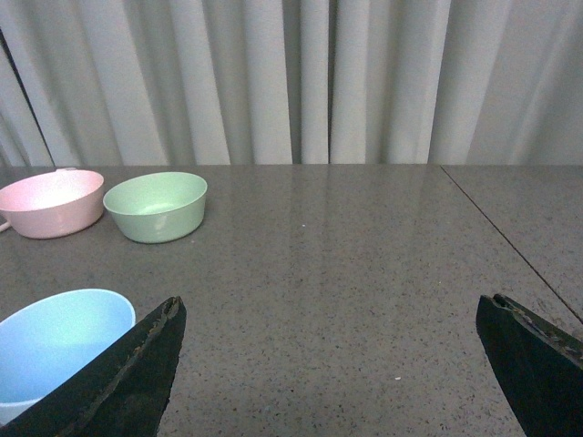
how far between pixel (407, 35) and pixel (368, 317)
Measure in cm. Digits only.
44.8
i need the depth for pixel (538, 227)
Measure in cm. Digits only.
43.9
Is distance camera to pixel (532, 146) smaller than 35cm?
no
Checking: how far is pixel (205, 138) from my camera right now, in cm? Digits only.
62.0
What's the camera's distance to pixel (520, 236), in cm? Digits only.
42.3
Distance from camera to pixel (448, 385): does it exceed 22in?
no
